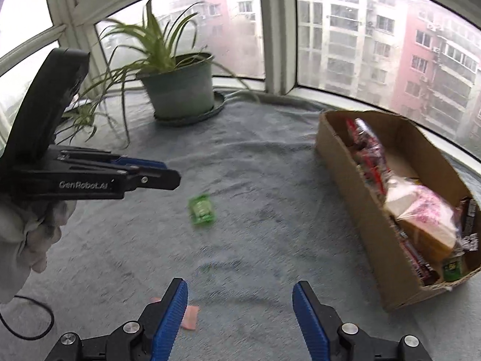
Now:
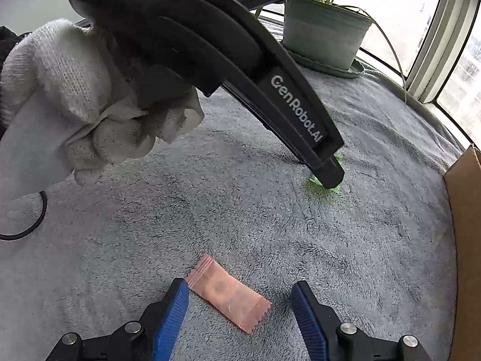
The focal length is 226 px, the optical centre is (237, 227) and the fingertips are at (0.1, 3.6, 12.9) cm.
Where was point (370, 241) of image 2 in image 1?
[252, 239]
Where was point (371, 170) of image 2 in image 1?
[242, 188]
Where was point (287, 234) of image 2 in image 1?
[194, 263]
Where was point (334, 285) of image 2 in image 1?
[235, 279]
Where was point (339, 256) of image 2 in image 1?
[231, 260]
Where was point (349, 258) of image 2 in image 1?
[239, 258]
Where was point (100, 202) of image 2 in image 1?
[85, 297]
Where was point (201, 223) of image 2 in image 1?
[145, 281]
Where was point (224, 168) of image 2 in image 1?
[145, 242]
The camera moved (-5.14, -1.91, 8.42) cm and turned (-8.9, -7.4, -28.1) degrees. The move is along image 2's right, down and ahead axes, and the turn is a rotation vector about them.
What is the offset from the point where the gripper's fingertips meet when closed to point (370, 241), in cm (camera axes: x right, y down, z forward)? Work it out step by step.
Same point in image 1: (252, 239)
Lens distortion: too large to triangulate
Depth ≈ 14.3 cm
Right of the camera ≈ 9.6 cm
Down from the camera ≈ 1.0 cm
Offset = (right, down, depth) - fingertips = (9.6, 1.0, 14.3) - (0.1, 3.6, 12.9) = (9.5, -2.6, 1.4) cm
Between the fingers? no
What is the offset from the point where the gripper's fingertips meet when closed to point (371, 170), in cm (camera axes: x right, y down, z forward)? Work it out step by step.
Same point in image 1: (242, 188)
Lens distortion: too large to triangulate
Depth ≈ 17.4 cm
Right of the camera ≈ 12.1 cm
Down from the camera ≈ -5.2 cm
Offset = (right, down, depth) - fingertips = (12.1, -5.2, 17.4) - (0.1, 3.6, 12.9) = (12.0, -8.8, 4.5) cm
Between the fingers? no
